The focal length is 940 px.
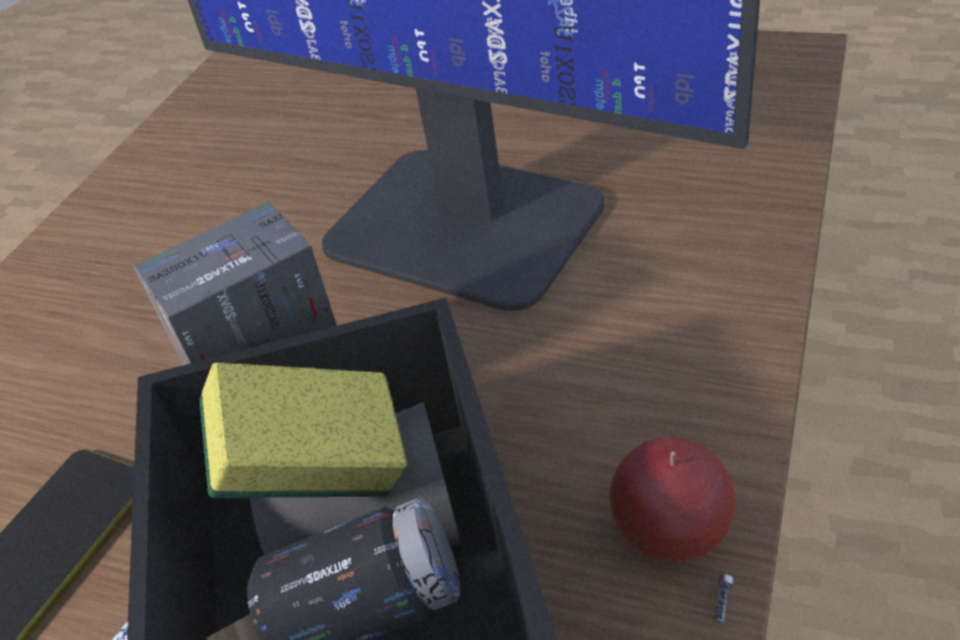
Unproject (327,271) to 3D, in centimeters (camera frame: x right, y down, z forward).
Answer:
(-13.5, -4.3, 83.2)

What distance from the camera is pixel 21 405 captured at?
2.491ft

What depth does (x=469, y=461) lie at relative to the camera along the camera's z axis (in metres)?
0.66

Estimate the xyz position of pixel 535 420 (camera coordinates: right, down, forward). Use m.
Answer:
(0.040, 0.073, 0.680)

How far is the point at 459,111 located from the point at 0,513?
18.16 inches

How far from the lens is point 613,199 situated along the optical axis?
0.85 meters

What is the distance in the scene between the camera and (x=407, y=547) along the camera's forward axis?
464mm

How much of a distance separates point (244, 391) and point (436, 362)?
15.4cm

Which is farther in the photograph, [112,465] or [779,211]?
[779,211]

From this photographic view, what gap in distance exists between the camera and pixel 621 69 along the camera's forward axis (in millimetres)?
651

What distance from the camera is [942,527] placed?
1484 millimetres

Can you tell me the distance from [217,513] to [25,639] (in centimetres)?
13.9

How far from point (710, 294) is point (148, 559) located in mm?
463

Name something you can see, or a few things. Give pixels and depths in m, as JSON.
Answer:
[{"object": "jar", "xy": [356, 578], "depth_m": 0.462}, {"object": "sponge", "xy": [299, 433], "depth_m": 0.511}]

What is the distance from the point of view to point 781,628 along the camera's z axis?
1.40m

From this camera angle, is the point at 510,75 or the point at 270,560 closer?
the point at 270,560

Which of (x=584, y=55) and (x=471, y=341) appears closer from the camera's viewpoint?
(x=584, y=55)

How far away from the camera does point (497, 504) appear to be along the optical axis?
48.7cm
